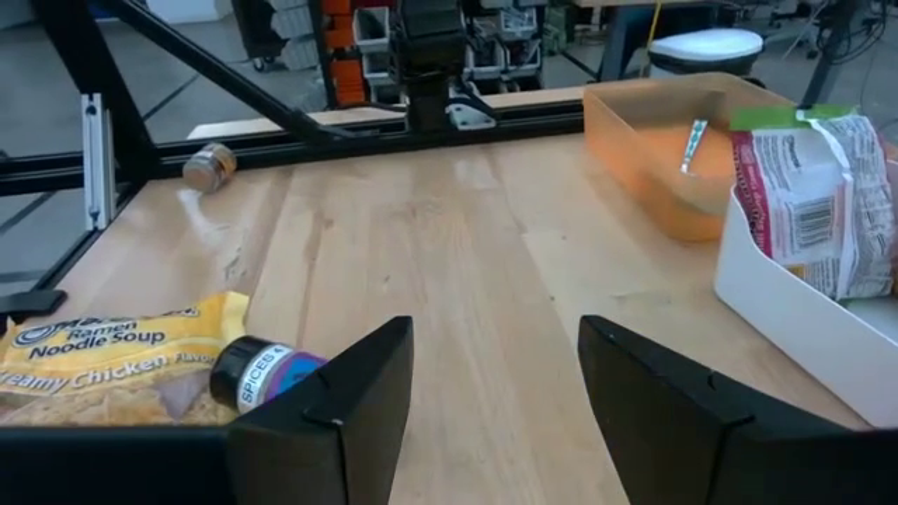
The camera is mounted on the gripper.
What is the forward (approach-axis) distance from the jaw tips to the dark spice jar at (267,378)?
4.3 inches

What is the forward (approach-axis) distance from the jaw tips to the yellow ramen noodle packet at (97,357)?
5.0 inches

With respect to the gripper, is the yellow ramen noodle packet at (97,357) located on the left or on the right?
left

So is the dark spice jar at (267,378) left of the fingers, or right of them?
left

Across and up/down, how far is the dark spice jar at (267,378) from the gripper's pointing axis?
left 4.4 inches and down 3.7 inches

